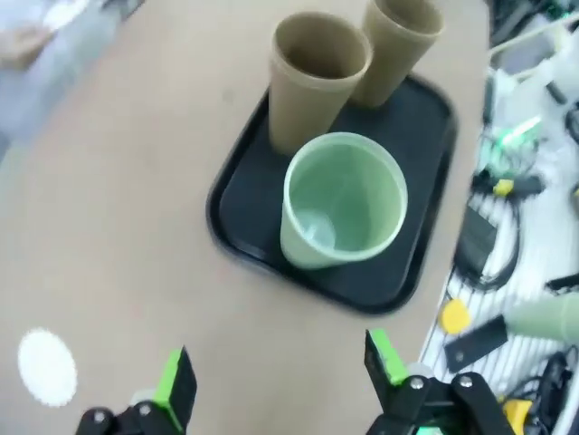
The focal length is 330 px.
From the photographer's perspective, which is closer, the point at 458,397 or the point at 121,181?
the point at 458,397

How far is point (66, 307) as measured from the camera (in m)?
0.318

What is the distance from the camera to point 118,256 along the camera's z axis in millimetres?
342

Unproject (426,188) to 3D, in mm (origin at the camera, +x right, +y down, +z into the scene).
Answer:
(188, -46, 407)

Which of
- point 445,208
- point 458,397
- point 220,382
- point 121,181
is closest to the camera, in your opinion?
point 458,397

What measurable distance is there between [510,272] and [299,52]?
0.579 meters

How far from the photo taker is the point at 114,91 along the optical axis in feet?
1.260

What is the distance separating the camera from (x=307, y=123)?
1.017 ft

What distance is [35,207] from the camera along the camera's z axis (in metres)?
0.338

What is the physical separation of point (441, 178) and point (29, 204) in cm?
55.0

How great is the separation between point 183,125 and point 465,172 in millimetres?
391

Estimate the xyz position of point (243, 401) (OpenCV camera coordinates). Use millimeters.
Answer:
(-45, 197, 323)

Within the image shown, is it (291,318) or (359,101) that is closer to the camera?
(291,318)

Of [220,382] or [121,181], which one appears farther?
[121,181]

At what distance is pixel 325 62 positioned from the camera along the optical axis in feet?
0.993

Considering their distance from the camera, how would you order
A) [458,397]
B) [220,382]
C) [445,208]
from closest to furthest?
[458,397] → [220,382] → [445,208]

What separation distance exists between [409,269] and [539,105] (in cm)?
53.7

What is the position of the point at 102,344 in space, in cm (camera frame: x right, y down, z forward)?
(-20.6, 13.8, 31.6)

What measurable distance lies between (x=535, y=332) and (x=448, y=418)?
21.93 inches

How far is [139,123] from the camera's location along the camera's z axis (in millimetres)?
379

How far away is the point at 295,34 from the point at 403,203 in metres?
0.180

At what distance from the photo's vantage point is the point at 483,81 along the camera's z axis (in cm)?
47.4

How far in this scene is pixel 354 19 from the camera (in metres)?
0.460
